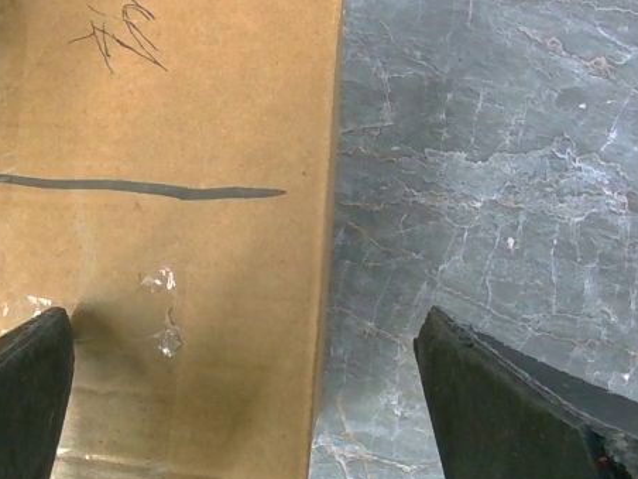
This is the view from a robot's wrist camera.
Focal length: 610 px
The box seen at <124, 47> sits 8 centimeters from the gripper's fingertips.
